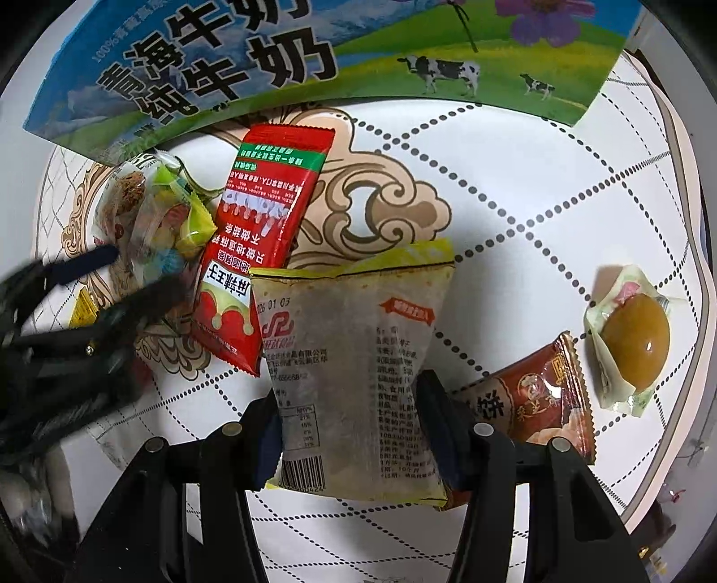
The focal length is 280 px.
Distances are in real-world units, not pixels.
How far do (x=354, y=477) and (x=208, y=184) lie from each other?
0.640 feet

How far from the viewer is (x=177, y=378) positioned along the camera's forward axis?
0.586 ft

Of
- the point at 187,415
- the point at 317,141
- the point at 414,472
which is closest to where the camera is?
the point at 414,472

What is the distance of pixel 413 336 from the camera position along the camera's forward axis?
0.111 metres

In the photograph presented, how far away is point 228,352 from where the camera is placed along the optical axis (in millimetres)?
157

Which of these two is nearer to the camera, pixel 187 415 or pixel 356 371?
pixel 356 371

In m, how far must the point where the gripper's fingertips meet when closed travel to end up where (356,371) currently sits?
0.024

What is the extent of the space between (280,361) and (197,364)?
0.347 ft

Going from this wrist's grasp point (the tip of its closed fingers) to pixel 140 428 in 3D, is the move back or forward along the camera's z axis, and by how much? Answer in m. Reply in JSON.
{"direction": "forward", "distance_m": 0.074}

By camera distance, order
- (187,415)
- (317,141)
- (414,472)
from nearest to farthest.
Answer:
1. (414,472)
2. (317,141)
3. (187,415)

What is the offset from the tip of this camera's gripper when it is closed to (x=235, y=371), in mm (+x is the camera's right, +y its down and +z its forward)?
(-79, 7, 33)

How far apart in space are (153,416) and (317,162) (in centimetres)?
25.7

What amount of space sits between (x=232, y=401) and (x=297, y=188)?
5.49 inches

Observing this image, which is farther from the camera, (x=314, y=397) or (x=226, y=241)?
(x=226, y=241)

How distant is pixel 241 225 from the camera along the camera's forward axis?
14.6 cm

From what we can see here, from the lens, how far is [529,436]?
0.344 ft

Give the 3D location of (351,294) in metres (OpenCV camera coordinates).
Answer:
(-0.002, -0.004, 0.112)

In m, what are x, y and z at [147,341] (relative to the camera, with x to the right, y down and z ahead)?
(-0.177, 0.031, 0.184)

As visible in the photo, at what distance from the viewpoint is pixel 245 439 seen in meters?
0.073

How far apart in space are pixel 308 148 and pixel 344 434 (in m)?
0.144

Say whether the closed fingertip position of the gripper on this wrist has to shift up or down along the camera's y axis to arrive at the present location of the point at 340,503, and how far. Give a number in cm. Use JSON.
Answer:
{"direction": "down", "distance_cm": 9.4}

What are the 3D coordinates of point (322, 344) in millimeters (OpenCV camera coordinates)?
(-13, 16, 109)

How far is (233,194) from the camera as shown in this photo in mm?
148

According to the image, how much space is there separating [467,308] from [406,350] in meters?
0.035

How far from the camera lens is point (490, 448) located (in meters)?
0.063

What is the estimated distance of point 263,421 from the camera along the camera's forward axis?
0.272ft

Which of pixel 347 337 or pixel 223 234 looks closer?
pixel 347 337
